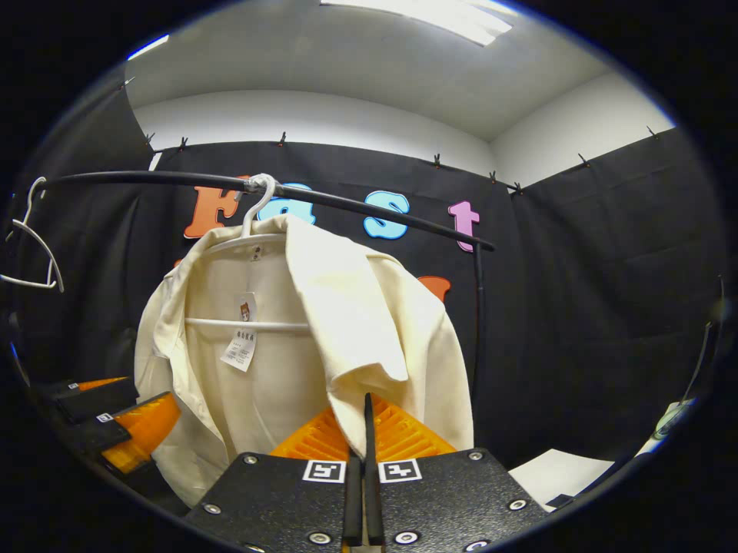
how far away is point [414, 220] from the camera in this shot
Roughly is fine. About 39 centimetres.
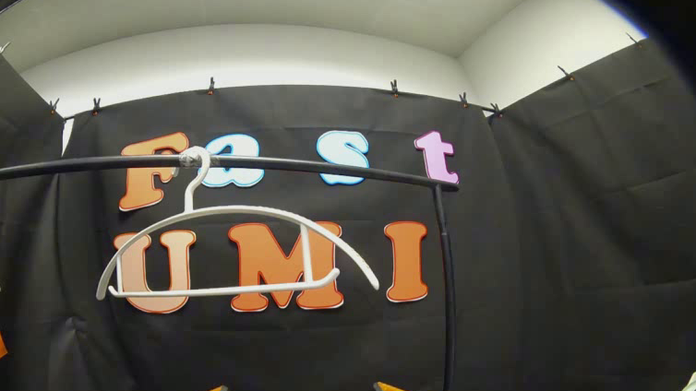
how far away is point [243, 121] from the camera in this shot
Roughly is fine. About 113 centimetres.
